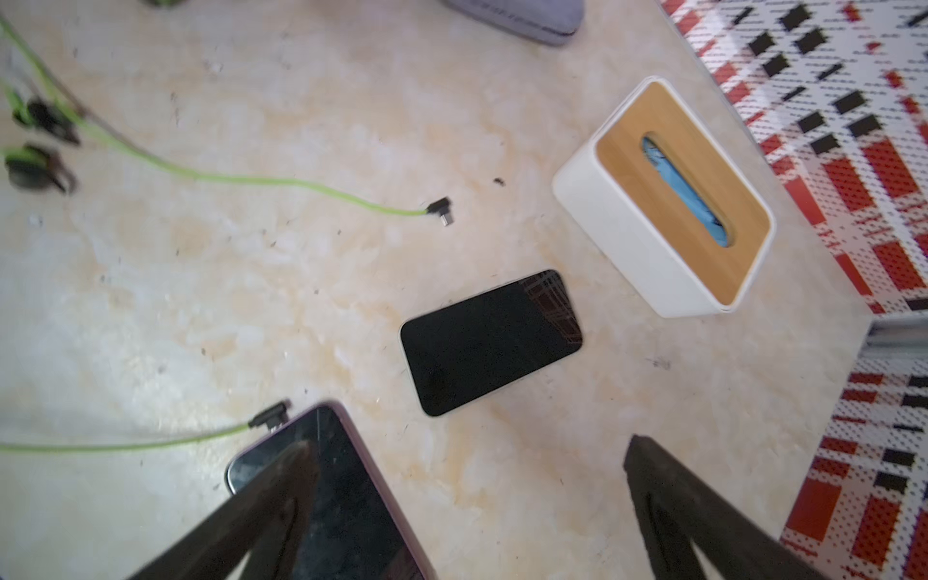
how long the phone located at (x=475, y=345) is? (Unit: cm) A rough figure will do. Use a full sentence.
=> The estimated length of the phone located at (x=475, y=345) is 15 centimeters.
How far is the phone located at (x=475, y=345) from where the picture was taken? (Unit: cm) A rough figure will do. Use a full sentence.
=> The distance between the lens and the phone located at (x=475, y=345) is 26 centimeters.
